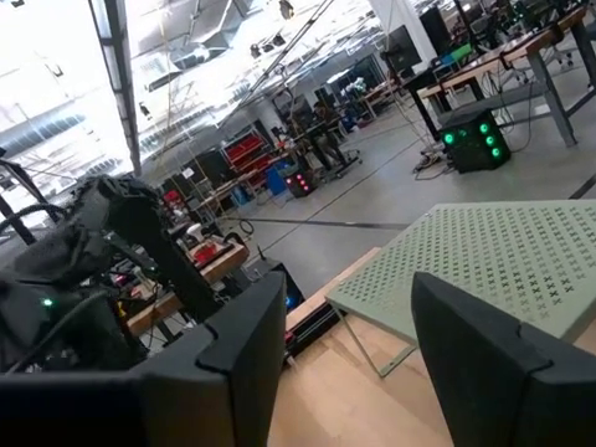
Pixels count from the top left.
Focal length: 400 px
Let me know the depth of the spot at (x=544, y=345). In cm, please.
Looks like 6.4 cm.

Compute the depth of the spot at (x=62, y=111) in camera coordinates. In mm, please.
Its depth is about 4465 mm.

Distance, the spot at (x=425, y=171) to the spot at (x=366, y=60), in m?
Roughly 2.192 m in a straight line.

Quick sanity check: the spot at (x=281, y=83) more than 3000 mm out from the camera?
Yes.

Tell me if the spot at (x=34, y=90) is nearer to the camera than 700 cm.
Yes.

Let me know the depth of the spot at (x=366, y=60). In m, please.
Roughly 5.538 m from the viewpoint.

